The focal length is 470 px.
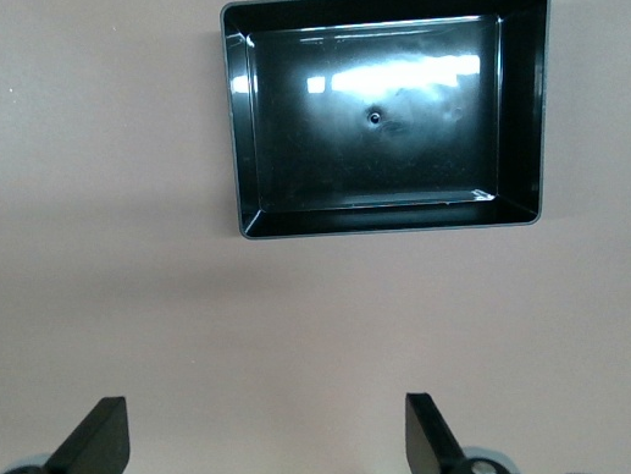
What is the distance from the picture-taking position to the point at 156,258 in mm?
623

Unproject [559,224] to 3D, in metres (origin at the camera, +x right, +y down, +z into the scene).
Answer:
(0.309, -0.016, 0.607)

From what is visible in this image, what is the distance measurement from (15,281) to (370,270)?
0.485 metres

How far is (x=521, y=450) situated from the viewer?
2.231 ft

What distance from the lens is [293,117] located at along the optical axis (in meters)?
0.582

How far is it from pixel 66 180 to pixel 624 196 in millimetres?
709

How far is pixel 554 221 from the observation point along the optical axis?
1.992 ft

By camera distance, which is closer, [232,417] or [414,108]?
[414,108]

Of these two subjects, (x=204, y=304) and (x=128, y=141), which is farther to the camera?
(x=204, y=304)

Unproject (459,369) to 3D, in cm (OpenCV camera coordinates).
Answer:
(19.6, 18.1, 65.3)

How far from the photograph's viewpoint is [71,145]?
58.9 centimetres

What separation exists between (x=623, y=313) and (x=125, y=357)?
2.222 feet

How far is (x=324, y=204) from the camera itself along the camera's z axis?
0.607m

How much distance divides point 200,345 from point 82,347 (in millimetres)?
170

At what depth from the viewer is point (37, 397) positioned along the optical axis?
2.211 ft

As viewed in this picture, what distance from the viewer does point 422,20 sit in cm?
55.4

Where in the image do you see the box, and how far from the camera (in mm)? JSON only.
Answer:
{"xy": [393, 144], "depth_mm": 588}

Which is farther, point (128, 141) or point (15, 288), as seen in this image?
point (15, 288)
